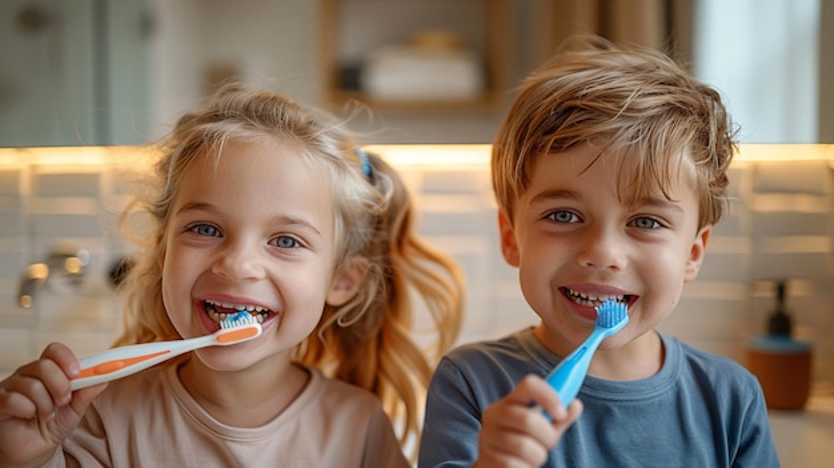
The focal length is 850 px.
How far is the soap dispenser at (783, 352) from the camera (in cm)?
102.0
